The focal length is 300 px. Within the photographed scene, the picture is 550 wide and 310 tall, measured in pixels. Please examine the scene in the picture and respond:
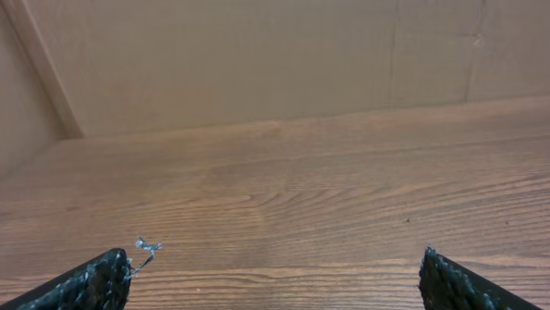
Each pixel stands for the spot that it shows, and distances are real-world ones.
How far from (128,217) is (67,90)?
39.1 centimetres

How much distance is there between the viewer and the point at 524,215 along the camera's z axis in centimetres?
31.2

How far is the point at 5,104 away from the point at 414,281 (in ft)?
2.48

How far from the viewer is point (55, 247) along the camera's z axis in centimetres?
37.2

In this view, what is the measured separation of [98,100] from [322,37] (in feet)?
1.57

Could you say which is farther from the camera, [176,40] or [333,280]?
[176,40]

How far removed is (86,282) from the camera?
0.244ft

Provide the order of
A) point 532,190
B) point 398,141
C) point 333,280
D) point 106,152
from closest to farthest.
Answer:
point 333,280, point 532,190, point 398,141, point 106,152

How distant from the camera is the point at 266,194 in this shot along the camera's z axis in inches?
16.02

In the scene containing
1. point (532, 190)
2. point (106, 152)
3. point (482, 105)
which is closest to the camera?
point (532, 190)

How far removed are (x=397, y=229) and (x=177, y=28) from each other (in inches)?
19.79

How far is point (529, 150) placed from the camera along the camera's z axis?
1.349ft

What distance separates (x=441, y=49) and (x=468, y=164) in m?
0.25

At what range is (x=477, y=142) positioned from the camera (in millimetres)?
448

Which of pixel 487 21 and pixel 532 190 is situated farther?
pixel 487 21

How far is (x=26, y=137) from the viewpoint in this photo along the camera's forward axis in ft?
2.05

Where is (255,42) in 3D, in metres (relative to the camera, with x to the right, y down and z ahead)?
(-0.036, -0.209, 0.559)

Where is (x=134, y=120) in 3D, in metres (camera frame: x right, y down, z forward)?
(-0.304, -0.074, 0.654)

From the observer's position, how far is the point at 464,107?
21.81 inches

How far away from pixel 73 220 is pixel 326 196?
349 millimetres

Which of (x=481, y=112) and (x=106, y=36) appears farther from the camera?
(x=106, y=36)

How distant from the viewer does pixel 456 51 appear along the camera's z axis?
1.781 ft

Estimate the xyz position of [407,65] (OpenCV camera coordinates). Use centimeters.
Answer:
(24.9, -16.9, 56.1)
